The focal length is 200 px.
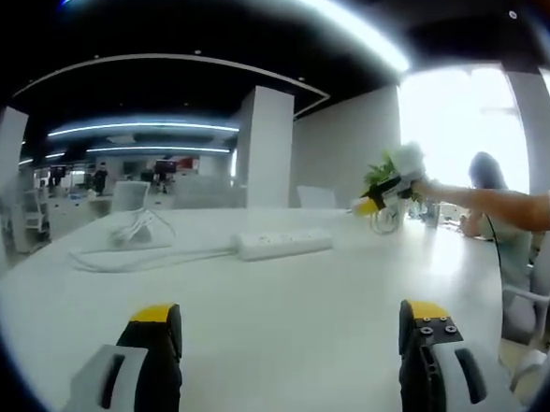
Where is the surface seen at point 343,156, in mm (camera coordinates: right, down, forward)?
(995, -730, 2713)

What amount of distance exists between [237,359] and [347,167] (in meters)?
2.831

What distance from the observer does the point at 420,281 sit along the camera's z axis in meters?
0.233

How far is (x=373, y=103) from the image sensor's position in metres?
2.165

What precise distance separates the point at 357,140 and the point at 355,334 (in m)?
2.768

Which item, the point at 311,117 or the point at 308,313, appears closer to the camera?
the point at 308,313

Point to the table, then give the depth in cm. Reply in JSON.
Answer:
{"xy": [286, 297], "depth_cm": 20.9}

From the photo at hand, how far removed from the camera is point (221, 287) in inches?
8.55

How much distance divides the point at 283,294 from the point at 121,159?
4793 mm

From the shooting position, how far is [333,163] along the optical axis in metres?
2.897

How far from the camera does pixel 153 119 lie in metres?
3.397

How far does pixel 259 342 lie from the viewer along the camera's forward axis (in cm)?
13.4

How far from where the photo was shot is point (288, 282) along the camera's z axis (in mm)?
244

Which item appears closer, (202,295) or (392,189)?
(202,295)

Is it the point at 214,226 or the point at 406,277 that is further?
the point at 214,226

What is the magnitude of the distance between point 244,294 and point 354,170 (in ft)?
8.727

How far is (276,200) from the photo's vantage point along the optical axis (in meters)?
3.156

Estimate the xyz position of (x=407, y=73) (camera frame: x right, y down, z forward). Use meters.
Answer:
(1.615, -1.690, 1.638)
